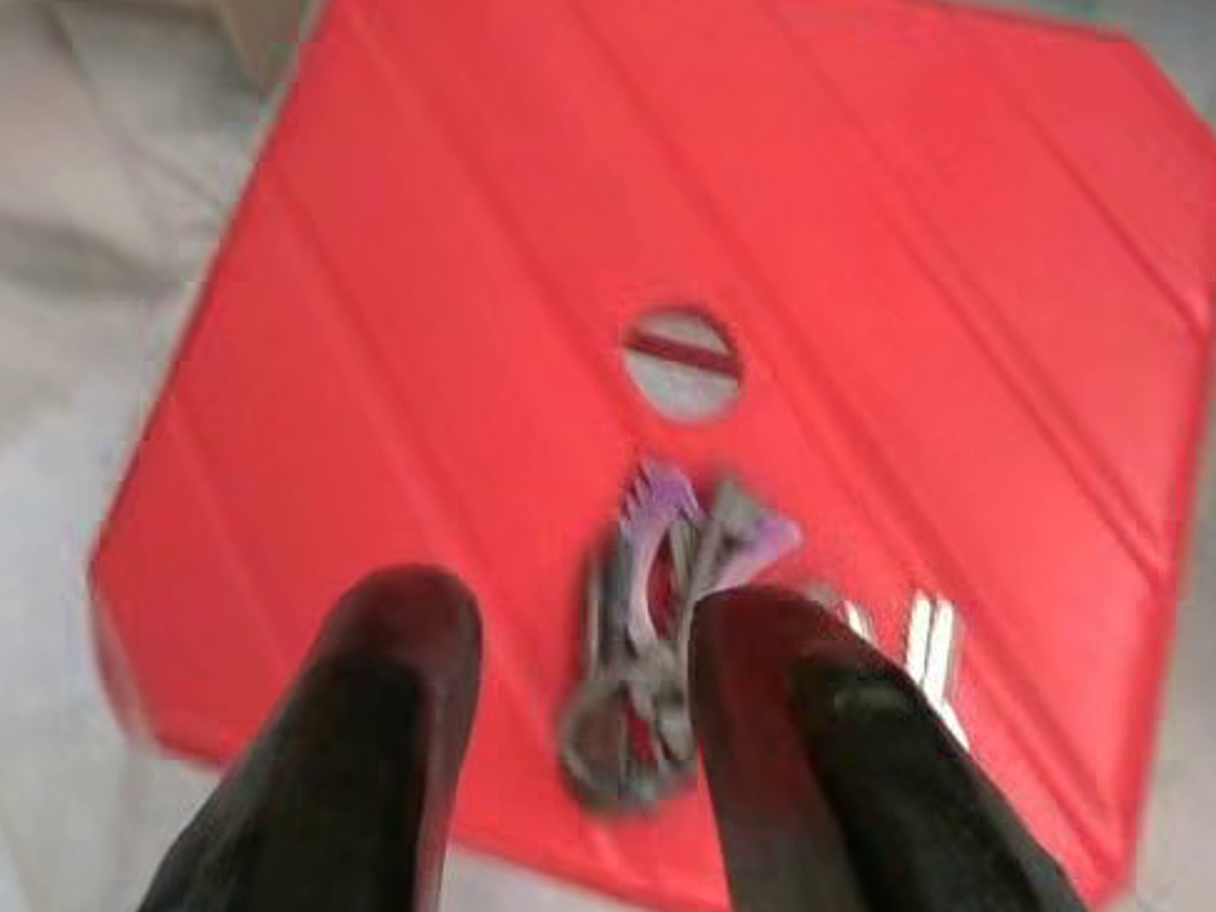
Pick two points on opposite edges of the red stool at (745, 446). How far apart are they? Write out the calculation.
True size ≈ 26.0 cm
Edge pixels: (187, 334), (1184, 534)
Size in pixels = √((1184 - 187)² + (534 - 334)²) = 1017 px
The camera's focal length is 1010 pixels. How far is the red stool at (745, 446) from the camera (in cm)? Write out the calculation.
Distance = focal length · true size / size in pixels = 1010 · 26.0 / 1017 = 25.8 cm
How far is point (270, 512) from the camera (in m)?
0.26
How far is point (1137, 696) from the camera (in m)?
0.24
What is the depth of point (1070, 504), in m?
0.25
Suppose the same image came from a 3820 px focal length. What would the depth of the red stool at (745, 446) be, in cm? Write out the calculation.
Distance = focal length · true size / size in pixels = 3820 · 26.0 / 1017 = 97.7 cm
